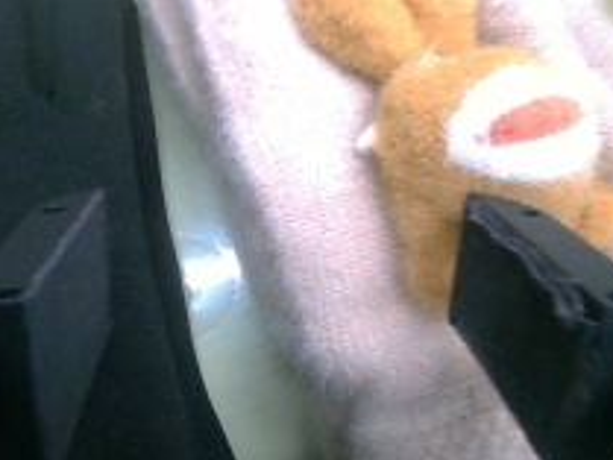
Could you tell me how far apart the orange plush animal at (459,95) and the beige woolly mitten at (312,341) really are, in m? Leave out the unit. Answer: 0.049
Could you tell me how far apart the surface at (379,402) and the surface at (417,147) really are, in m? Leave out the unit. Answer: 0.044
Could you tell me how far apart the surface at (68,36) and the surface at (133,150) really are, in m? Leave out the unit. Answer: 0.030
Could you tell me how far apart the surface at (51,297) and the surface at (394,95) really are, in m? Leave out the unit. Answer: 0.068
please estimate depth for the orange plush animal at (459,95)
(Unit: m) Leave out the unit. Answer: 0.107
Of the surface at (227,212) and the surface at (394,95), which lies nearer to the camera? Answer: surface at (394,95)
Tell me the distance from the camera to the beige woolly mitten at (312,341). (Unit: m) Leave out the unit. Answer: 0.116
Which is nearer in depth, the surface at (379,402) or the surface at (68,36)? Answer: surface at (379,402)
